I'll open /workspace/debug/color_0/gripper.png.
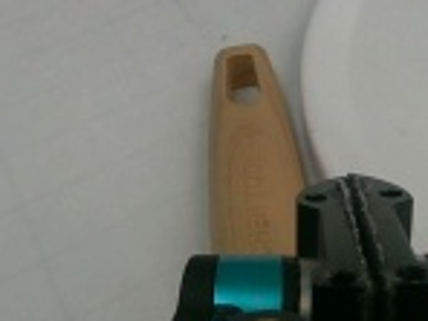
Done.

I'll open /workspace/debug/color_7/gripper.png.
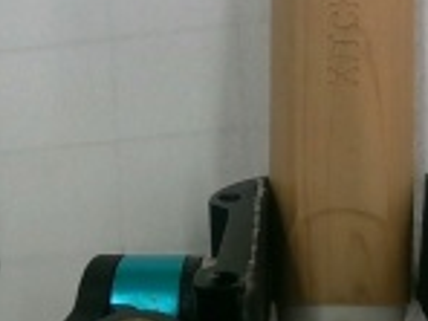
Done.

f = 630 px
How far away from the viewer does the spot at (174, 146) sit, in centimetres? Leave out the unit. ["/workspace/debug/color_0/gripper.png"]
18.2
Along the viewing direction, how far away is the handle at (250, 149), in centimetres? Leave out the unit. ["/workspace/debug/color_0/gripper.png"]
15.8
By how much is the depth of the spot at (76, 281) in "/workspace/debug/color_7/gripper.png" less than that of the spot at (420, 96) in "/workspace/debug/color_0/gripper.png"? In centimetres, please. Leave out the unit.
4.9
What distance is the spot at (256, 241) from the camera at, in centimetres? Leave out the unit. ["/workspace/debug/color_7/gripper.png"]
7.9
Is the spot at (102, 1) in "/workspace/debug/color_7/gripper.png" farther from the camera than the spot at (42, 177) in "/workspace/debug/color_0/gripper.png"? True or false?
False
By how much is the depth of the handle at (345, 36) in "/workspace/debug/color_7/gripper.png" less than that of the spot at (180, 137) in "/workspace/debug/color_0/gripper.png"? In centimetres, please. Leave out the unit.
9.1
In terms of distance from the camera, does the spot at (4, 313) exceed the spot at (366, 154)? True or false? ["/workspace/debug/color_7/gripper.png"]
True
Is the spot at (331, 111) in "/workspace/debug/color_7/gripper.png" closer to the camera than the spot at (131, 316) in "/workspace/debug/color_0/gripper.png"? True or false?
True
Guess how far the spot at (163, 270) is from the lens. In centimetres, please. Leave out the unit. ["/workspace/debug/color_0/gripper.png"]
15.9
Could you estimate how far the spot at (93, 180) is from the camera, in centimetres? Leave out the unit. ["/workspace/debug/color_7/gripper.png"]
12.3
